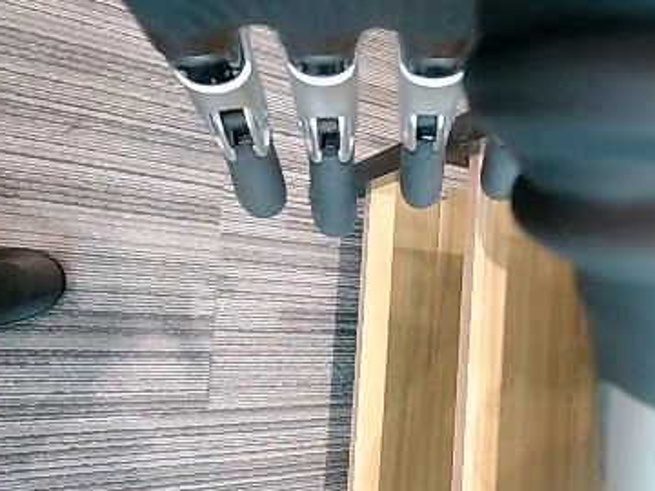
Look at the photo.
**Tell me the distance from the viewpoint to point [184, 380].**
53.4 cm

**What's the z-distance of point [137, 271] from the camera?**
52.3 cm

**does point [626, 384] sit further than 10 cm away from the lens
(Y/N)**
N

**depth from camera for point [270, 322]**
57.3 cm

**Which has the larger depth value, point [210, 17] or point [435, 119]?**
Point [435, 119]

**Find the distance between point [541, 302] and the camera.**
34.5 cm

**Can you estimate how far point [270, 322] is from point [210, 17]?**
51.0 cm

